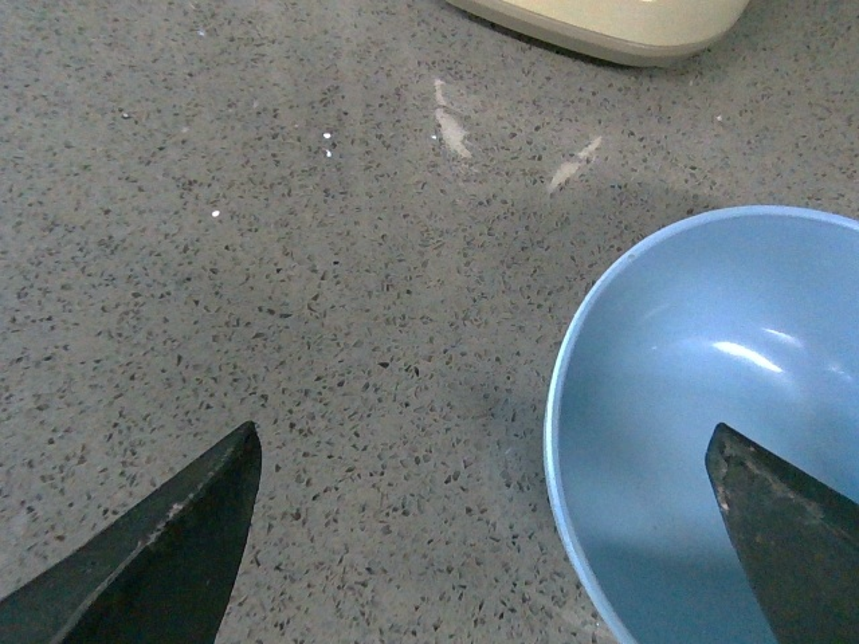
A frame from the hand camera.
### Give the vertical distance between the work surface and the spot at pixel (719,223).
5.5 cm.

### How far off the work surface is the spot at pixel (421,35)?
0.0 cm.

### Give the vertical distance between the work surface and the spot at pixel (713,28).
3.1 cm.

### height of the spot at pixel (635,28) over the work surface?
3.2 cm.

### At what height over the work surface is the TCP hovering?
7.5 cm.

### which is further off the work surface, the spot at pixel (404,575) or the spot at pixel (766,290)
The spot at pixel (766,290).

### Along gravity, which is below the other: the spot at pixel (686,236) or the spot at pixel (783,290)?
The spot at pixel (783,290).

